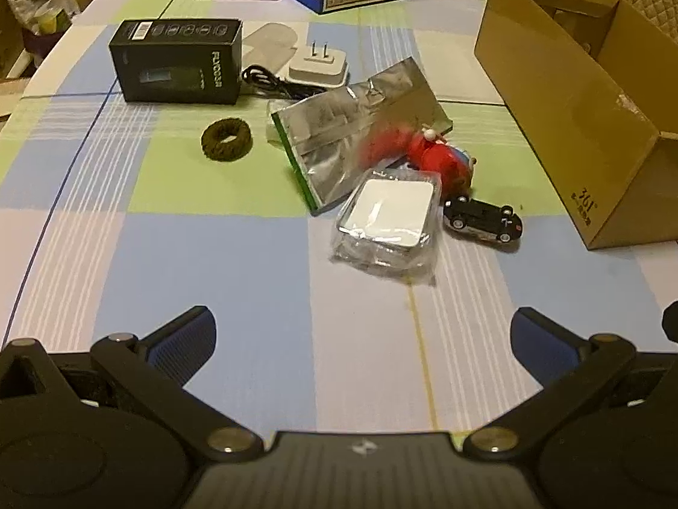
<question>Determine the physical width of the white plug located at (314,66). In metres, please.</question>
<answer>0.059 metres</answer>
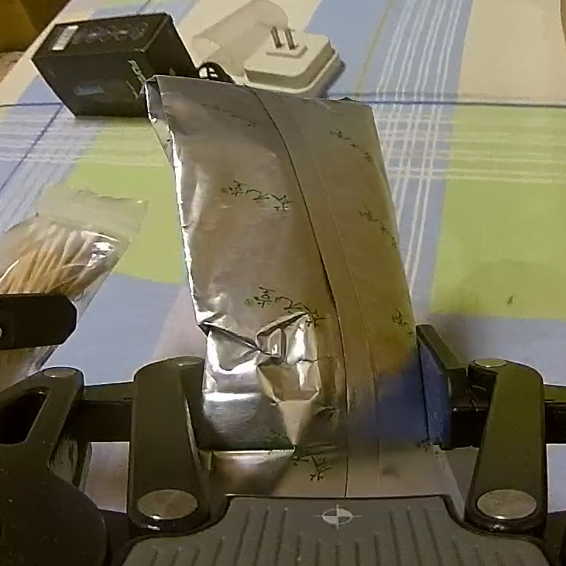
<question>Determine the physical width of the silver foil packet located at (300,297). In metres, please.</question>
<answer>0.048 metres</answer>
